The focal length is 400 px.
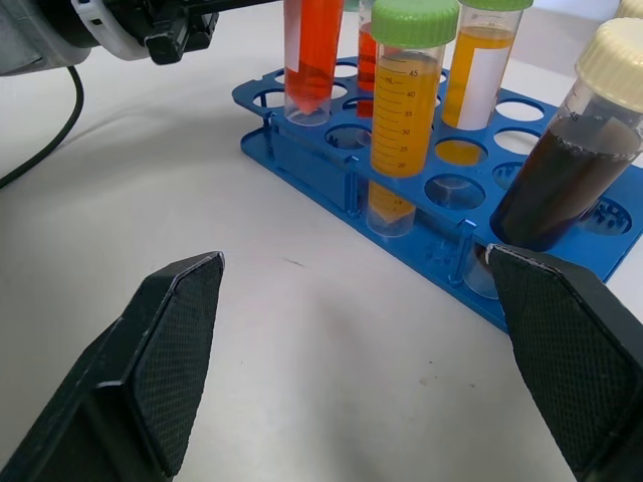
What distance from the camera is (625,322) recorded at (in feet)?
0.202

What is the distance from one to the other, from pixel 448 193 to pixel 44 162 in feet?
0.912

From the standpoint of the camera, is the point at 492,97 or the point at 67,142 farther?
the point at 67,142

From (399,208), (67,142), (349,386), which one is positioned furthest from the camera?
(67,142)

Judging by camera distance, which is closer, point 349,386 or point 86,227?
point 349,386

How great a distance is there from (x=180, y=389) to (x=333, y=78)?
0.641 feet

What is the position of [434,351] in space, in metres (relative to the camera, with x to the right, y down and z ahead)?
(0.052, 0.049, 0.175)

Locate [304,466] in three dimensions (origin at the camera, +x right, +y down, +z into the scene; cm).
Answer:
(-0.4, 8.2, 14.3)

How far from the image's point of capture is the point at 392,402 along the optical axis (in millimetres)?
159

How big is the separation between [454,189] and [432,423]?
11.0 cm

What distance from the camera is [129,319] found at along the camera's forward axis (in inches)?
2.55

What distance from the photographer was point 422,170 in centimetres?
19.9

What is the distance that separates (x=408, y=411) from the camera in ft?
0.513

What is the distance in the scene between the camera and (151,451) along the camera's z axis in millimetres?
63

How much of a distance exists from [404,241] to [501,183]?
0.187 feet

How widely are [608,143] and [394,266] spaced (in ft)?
0.370

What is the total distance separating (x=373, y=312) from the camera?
19.1 centimetres

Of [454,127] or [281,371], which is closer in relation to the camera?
[281,371]

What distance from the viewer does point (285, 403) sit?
0.160m

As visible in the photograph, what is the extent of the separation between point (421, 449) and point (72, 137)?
0.323 meters

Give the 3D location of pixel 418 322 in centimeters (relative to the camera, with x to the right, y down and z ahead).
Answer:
(4.8, 3.9, 18.7)

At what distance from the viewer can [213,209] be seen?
0.249 metres

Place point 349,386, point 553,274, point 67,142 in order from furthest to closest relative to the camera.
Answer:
point 67,142
point 349,386
point 553,274
